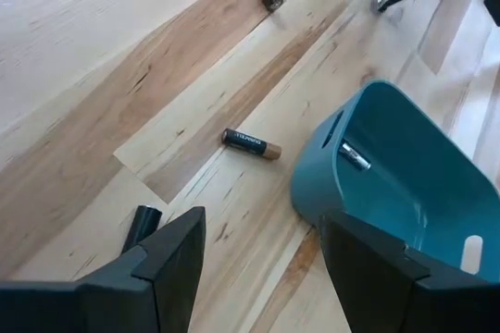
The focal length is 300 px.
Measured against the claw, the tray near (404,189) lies right.
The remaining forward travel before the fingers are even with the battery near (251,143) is 10.5 cm.
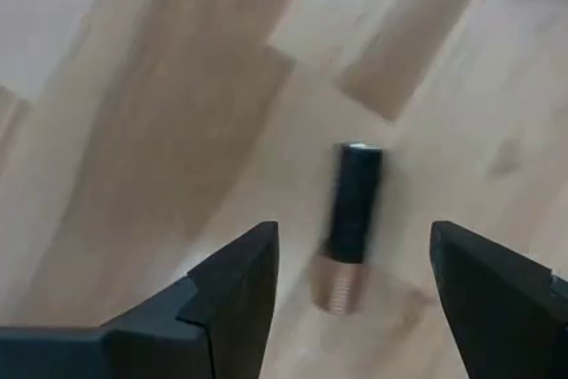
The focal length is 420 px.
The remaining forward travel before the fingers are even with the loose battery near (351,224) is 1.1 cm.
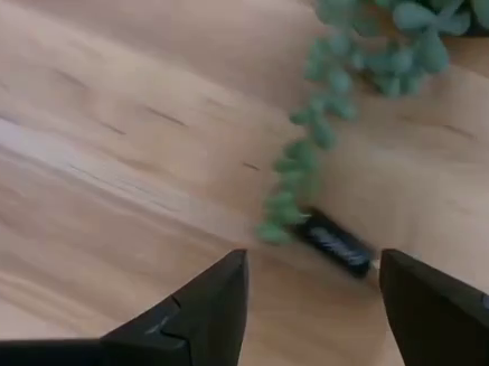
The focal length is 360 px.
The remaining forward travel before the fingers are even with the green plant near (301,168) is 5.1 cm.
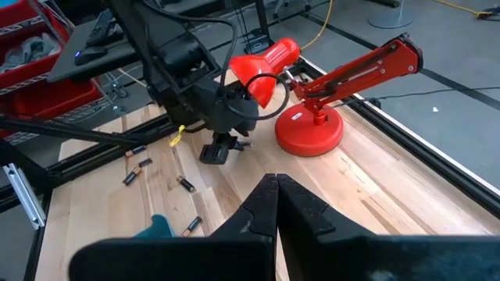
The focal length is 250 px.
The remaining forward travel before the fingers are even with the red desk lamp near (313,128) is 41.5 cm.
